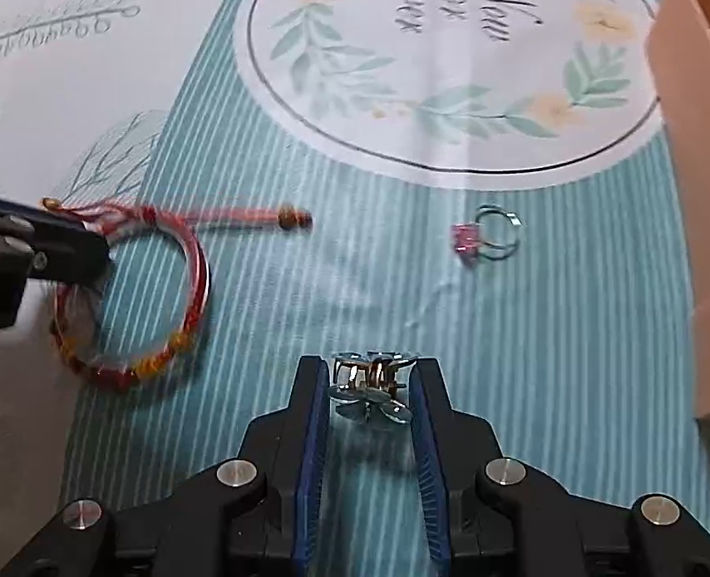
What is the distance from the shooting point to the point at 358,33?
20.1 cm

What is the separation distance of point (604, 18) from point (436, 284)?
0.160 metres

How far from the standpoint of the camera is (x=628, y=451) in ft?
0.434

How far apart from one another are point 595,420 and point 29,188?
237 millimetres

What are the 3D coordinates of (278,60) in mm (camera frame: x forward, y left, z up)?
(200, 33, 96)

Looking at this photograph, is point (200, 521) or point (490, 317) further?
point (490, 317)

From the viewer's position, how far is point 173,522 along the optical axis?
0.069 meters

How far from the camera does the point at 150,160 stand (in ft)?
0.613

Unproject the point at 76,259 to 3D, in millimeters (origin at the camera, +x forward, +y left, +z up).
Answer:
(146, 89, 8)

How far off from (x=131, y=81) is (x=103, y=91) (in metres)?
0.016

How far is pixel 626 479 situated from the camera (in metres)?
0.129

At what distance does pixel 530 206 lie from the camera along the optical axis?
0.164m

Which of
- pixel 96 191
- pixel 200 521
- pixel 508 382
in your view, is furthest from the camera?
pixel 96 191

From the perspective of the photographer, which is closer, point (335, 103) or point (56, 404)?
point (56, 404)

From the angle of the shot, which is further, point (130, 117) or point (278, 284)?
point (130, 117)

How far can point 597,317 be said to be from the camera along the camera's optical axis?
0.486ft

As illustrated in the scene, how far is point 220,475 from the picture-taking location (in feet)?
0.263

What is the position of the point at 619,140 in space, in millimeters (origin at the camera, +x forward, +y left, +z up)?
(171, -102, 56)

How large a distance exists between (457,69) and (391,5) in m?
0.051

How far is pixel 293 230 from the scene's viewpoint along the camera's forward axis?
0.555 feet

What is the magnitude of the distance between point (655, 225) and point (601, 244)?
25mm

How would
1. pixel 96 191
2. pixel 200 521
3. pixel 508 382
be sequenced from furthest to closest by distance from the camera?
1. pixel 96 191
2. pixel 508 382
3. pixel 200 521

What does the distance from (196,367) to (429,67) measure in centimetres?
14.3
